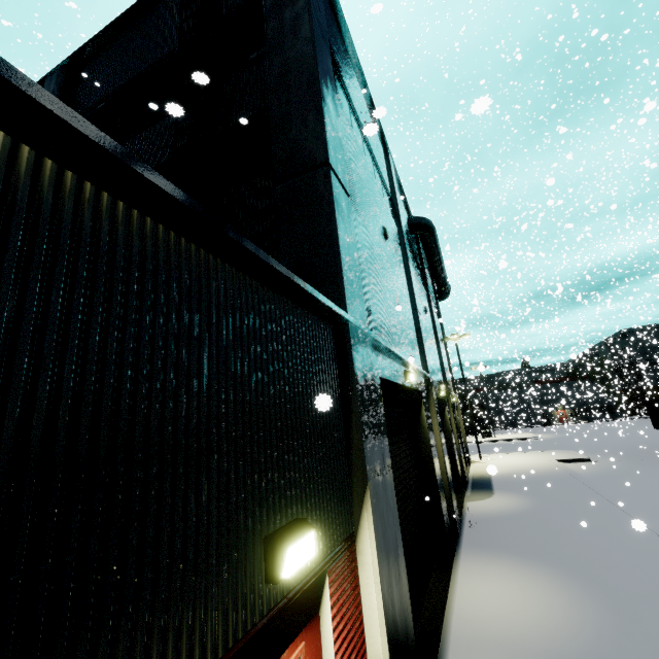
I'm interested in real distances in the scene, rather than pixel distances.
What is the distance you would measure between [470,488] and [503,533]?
6841mm

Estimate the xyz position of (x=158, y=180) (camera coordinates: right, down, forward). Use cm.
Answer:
(-88, -77, 170)

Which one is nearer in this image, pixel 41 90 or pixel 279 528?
pixel 41 90

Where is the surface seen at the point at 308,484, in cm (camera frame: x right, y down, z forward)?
(-19, 139, 296)

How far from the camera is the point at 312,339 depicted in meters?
3.67

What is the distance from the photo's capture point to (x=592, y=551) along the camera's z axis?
8.18m

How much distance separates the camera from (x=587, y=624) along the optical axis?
5520 mm

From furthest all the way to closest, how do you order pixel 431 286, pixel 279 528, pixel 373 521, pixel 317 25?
pixel 431 286
pixel 317 25
pixel 373 521
pixel 279 528

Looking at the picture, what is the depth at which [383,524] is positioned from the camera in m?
3.95

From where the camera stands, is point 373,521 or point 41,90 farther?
point 373,521

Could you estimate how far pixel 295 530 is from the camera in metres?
2.44

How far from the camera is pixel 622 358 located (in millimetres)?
66500

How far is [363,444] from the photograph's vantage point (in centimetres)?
389

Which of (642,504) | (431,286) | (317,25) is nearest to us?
(317,25)

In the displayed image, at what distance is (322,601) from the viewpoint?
2918 mm

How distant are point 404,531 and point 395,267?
7.36 metres

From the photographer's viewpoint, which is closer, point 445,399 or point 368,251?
point 368,251

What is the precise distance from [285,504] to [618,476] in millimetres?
21790

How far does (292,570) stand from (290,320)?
6.64ft

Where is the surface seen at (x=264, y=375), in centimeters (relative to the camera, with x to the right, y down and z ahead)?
(-53, 37, 267)

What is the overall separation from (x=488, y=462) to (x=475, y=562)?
17.9 metres

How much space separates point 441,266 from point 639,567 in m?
18.2

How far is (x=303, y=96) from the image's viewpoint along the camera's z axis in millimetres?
5504
